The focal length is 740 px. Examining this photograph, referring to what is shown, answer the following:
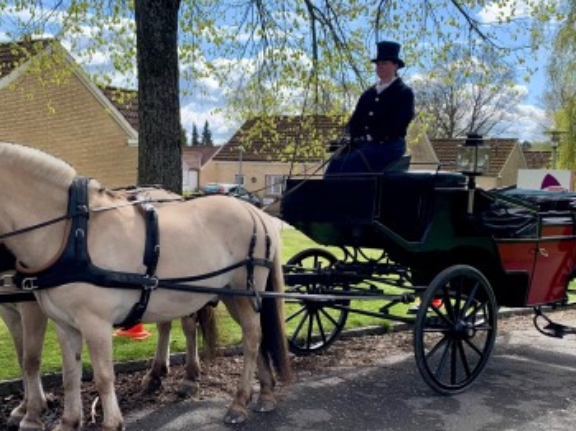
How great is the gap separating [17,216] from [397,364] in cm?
433

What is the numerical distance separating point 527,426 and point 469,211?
1.87 metres

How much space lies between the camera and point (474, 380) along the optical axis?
6.65m

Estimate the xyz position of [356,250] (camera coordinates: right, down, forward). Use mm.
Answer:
(667, 352, 7331)

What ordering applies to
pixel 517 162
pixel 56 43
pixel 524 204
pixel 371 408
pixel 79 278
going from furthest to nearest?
1. pixel 517 162
2. pixel 56 43
3. pixel 524 204
4. pixel 371 408
5. pixel 79 278

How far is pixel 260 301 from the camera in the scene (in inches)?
221

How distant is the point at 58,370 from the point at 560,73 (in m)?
26.2

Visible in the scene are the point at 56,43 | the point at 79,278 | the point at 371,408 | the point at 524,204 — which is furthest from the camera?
the point at 56,43

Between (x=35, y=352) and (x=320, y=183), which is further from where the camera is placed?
(x=320, y=183)

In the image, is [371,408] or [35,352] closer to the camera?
[35,352]

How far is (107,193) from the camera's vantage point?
4.95 metres

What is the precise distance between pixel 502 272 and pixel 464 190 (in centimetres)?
111

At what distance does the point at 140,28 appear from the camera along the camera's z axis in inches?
329

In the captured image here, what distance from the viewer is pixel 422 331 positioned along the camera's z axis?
19.3 ft

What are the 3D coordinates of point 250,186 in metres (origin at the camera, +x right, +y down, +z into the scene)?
(-2.66, -2.02, 53.03)

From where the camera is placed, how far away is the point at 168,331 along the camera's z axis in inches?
245

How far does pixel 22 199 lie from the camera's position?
439cm

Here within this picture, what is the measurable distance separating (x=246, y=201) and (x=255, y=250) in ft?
1.80

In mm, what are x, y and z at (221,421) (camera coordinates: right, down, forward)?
(-492, 1524, 5385)

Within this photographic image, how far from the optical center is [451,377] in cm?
625

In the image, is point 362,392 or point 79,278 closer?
point 79,278

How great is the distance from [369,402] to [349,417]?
451mm

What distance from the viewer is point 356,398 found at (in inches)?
242
